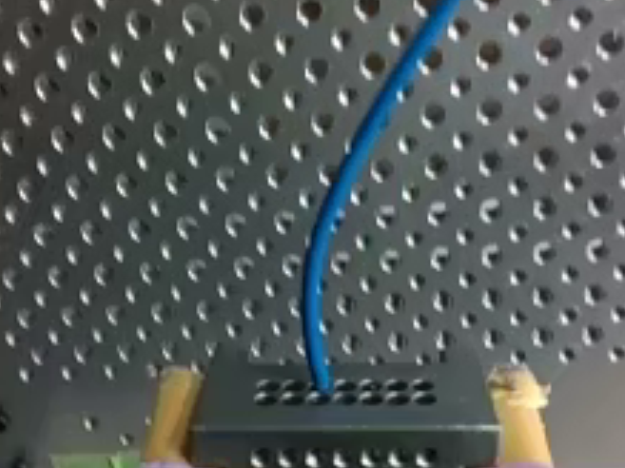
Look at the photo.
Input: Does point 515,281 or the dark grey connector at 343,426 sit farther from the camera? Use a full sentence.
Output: Between point 515,281 and the dark grey connector at 343,426, the one lying at greater depth is point 515,281.
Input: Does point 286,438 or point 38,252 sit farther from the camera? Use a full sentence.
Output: Between point 286,438 and point 38,252, the one lying at greater depth is point 38,252.
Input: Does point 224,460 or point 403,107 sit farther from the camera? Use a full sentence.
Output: Between point 224,460 and point 403,107, the one lying at greater depth is point 403,107.
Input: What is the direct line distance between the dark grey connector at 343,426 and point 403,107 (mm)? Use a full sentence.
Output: Taking depth into account, the dark grey connector at 343,426 and point 403,107 are 222 millimetres apart.
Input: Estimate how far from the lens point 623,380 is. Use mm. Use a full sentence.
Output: Relative to the camera, point 623,380 sits at a depth of 358 millimetres.
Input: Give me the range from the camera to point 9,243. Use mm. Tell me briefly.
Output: The photo places point 9,243 at a depth of 355 millimetres.
